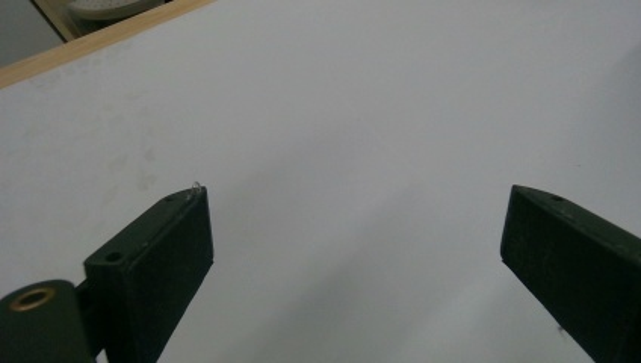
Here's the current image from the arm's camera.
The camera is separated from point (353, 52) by 26 centimeters.
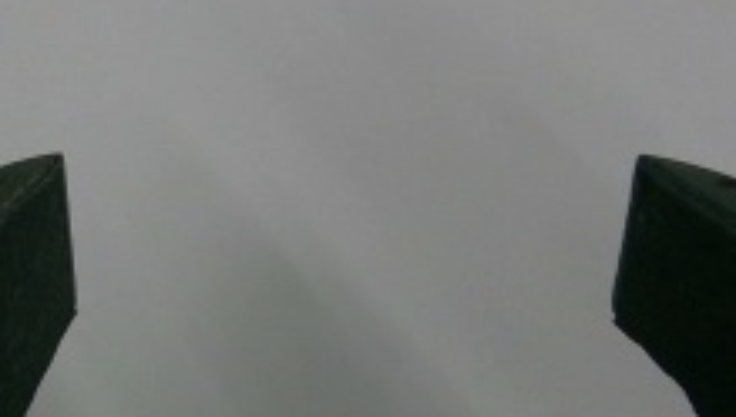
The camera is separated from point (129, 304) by 14 centimeters.
